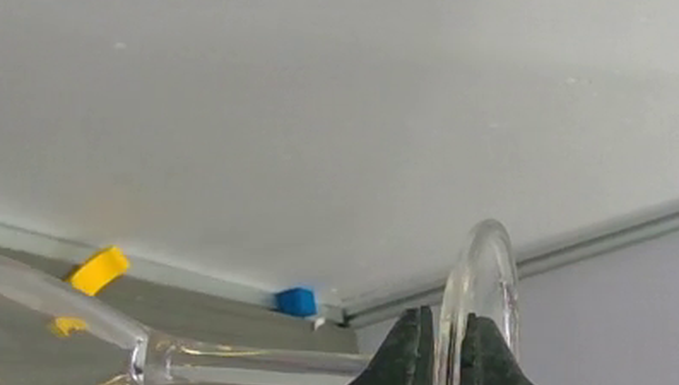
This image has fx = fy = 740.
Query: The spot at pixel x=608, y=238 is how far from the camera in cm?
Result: 97.7
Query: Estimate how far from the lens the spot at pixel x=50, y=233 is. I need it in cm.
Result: 68.4
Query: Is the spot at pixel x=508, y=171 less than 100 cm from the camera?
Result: yes
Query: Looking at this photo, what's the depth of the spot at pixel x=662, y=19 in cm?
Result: 52.1
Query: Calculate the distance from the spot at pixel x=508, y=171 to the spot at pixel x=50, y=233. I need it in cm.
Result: 42.4
